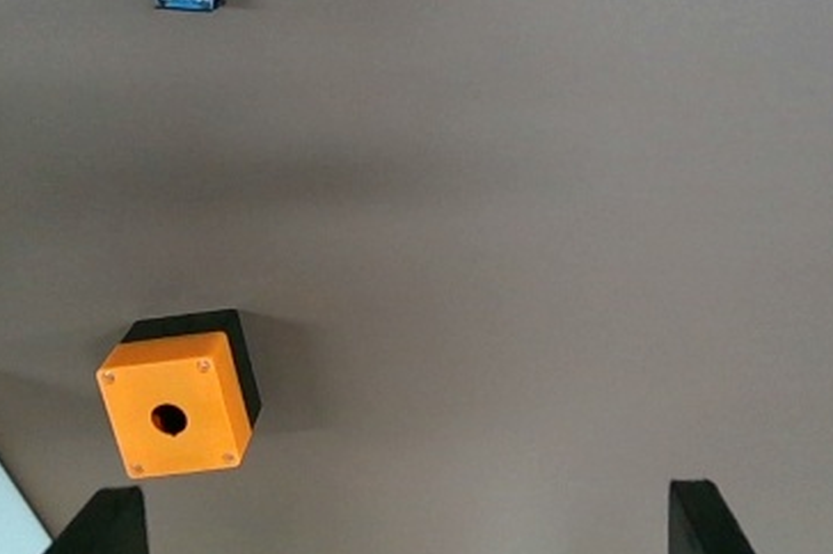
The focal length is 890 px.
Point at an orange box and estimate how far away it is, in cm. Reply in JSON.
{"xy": [179, 390], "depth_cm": 53.1}
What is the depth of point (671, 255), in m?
0.57
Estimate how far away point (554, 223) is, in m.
0.56
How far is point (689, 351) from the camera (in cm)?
59.1
